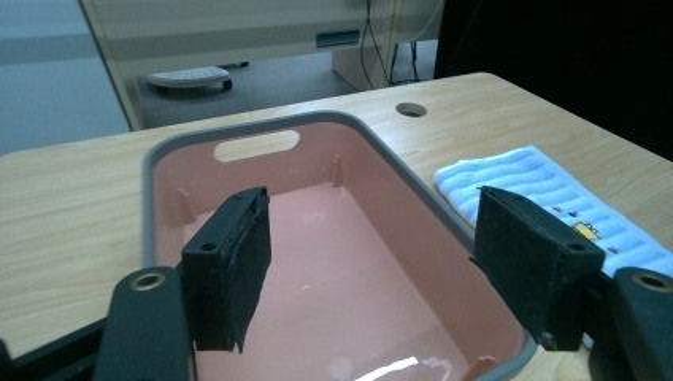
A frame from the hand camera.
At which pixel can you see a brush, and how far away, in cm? Brush not visible
Tell me the distance from the viewpoint to the towel located at x=548, y=194. 37.9 cm
